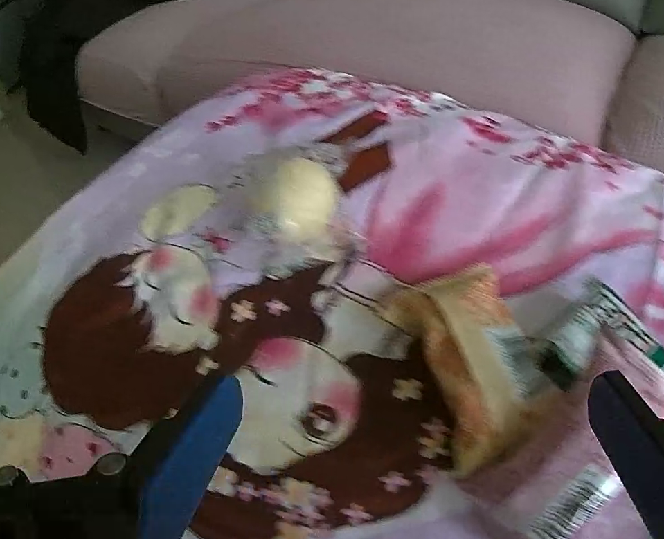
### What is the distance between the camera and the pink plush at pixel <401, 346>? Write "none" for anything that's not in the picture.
none

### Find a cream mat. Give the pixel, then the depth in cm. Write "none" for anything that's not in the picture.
none

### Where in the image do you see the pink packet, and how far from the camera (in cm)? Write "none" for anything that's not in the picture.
<581, 478>, 12 centimetres

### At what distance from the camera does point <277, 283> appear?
Approximately 26 centimetres.

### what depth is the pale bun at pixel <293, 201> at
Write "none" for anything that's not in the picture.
Depth: 25 centimetres.

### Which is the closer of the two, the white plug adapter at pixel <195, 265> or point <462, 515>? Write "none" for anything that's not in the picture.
none

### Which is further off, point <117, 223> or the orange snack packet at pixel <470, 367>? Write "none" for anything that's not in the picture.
Farther: point <117, 223>

